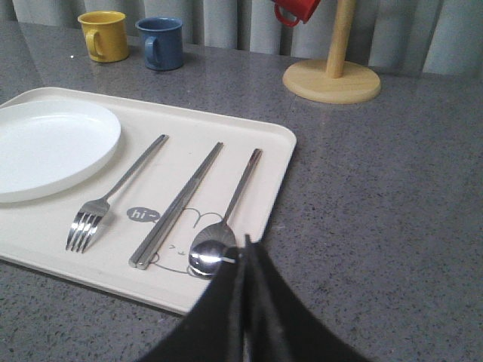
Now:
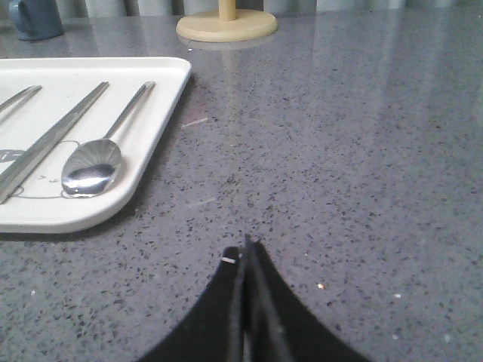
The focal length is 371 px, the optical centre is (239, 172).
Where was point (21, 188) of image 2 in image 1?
[157, 255]
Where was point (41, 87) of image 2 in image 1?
[168, 137]
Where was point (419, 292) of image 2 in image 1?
out of view
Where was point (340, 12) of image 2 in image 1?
[448, 77]
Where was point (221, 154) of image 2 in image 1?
[315, 254]
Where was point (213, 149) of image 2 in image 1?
[309, 246]
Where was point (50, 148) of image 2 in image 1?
[177, 214]
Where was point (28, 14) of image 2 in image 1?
[158, 50]
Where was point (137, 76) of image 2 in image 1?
[248, 139]
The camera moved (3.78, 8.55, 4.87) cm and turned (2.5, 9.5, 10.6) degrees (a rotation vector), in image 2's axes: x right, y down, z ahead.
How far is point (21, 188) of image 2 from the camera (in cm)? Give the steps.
In image 1: (157, 255)
Lens distortion: small
With the camera's turn undone = (157, 255) rotated by (-2.5, -9.5, -10.6) degrees = (108, 297)
Parallax in y = 297 - 188 = 109 px
Pixels from centre = 297 - 172 = 125 px
Depth = (focal length * move down - pixels from centre * move ahead) / parallax = (371 * 8.55 - 125 * 4.87) / 109 = (3172.05 - 608.75) / 109 = 2563.3 / 109 = 23.5 cm
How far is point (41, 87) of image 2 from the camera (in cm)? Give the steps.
In image 1: (168, 137)
Lens distortion: small
With the camera's turn undone = (168, 137) rotated by (-2.5, -9.5, -10.6) degrees = (98, 172)
Parallax in y = 172 - 87 = 85 px
Pixels from centre = 172 - 172 = 0 px
Depth = (focal length * move down - pixels from centre * move ahead) / parallax = (371 * 8.55 - 0 * 4.87) / 85 = (3172.05 - 0) / 85 = 3172.05 / 85 = 37.3 cm
